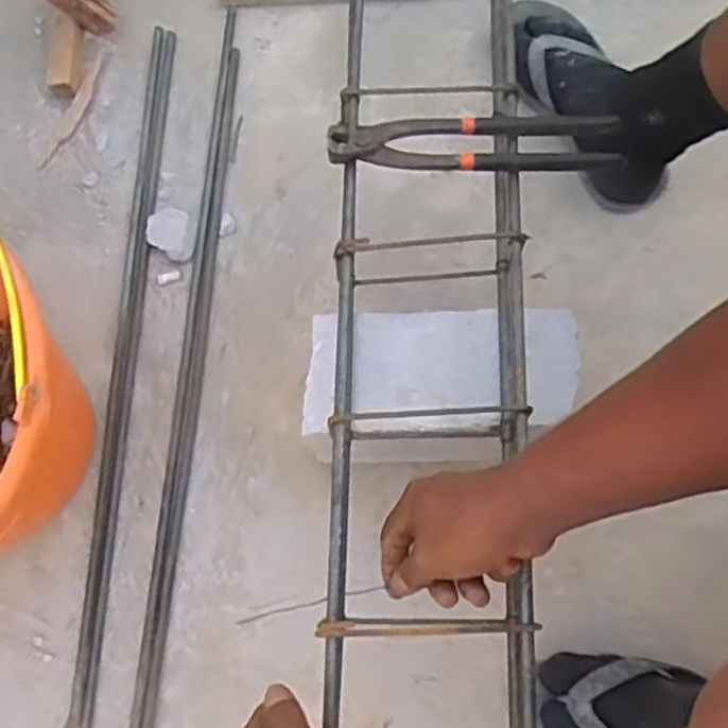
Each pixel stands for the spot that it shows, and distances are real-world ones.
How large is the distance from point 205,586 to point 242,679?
0.307 ft

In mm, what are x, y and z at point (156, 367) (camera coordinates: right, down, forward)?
(-212, 4, 791)

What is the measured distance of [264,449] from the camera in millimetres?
749

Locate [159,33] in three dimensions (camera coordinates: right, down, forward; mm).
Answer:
(-239, -387, 906)

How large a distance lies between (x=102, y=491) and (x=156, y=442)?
0.072 meters

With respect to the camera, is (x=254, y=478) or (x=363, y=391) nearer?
(x=363, y=391)

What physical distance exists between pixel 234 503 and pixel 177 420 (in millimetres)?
101

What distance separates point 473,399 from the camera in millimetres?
621

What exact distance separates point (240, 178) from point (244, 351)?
7.75 inches

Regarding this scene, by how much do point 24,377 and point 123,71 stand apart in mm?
482

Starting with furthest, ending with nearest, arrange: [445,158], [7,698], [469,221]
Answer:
[469,221], [7,698], [445,158]

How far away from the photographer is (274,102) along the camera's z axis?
88.8 centimetres

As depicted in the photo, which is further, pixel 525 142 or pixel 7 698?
pixel 7 698

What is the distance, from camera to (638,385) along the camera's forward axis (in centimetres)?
38.2

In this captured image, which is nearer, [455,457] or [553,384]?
[553,384]

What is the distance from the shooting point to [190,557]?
744 millimetres

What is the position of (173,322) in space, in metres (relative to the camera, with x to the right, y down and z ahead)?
(-0.199, -0.044, 0.809)

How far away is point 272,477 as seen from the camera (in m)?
0.748

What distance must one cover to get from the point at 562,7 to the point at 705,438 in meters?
0.665

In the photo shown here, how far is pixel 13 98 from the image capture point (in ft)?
2.951

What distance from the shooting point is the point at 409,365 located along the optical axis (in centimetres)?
63.2

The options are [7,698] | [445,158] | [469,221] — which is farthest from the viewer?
[469,221]

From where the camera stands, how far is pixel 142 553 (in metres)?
0.756
